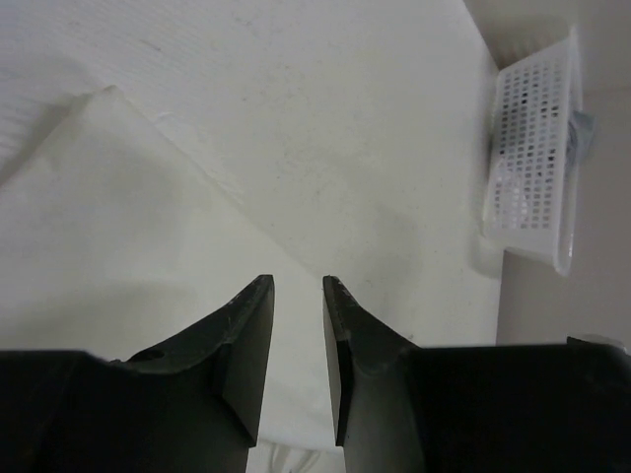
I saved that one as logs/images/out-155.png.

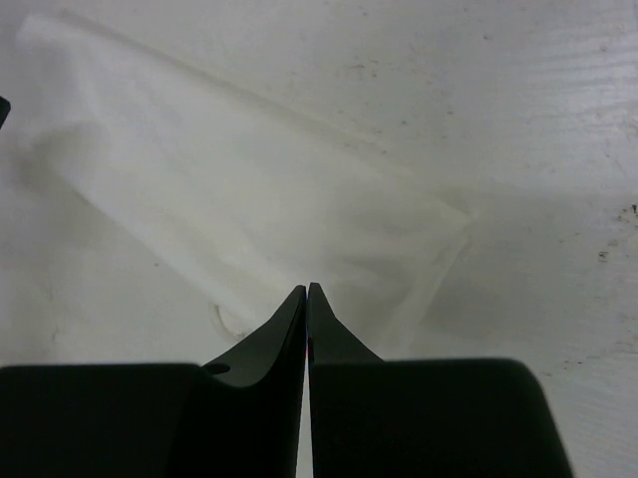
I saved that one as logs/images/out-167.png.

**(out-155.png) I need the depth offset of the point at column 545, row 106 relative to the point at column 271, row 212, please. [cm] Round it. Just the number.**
29

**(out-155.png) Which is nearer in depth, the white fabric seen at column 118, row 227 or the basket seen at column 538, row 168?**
white fabric

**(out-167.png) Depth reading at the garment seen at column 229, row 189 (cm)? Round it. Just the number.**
22

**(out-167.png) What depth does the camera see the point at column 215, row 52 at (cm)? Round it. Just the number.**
21

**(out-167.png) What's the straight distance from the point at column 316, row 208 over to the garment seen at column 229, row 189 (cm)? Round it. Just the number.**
6

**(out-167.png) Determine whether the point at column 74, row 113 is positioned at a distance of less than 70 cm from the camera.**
Yes.

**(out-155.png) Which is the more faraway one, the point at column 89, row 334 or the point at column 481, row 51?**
point at column 481, row 51

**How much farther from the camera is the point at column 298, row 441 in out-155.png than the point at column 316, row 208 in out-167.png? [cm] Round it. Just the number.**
9

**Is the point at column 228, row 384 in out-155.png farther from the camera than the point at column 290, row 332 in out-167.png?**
No.

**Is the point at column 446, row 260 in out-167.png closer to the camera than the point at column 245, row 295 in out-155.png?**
No.

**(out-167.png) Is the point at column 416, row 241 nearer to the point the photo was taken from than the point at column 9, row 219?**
Yes.

